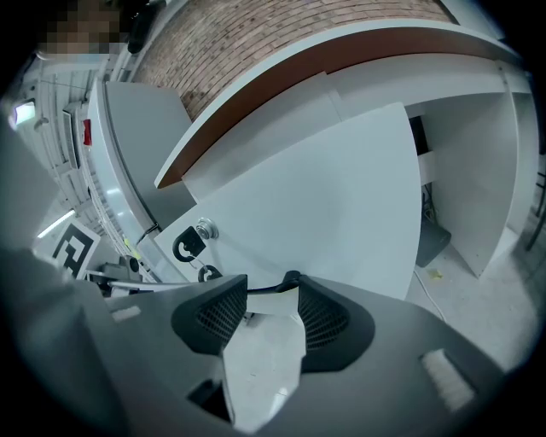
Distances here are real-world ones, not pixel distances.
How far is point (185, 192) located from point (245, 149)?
48.6cm

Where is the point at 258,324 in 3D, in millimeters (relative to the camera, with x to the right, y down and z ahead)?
(-85, 566, 539)

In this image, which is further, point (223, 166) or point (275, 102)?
point (223, 166)

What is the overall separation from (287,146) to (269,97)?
0.227 ft

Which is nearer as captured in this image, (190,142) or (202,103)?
(190,142)

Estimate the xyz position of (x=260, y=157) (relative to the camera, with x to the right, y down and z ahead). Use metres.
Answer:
(-0.022, -0.082, 0.182)

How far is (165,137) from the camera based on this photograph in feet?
1.506

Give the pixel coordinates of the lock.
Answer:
(205, 228)

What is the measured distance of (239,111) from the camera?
0.135 meters

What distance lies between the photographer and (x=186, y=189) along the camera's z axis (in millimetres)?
518

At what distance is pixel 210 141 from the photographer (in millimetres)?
173

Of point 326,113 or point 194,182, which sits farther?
point 194,182

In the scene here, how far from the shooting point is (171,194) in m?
0.448

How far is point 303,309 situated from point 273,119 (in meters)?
0.214

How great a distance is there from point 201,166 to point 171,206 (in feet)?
1.179

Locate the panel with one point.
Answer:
(316, 205)

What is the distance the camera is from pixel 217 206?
11.4 centimetres

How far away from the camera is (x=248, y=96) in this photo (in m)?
0.112

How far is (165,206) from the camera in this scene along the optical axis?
1.355ft
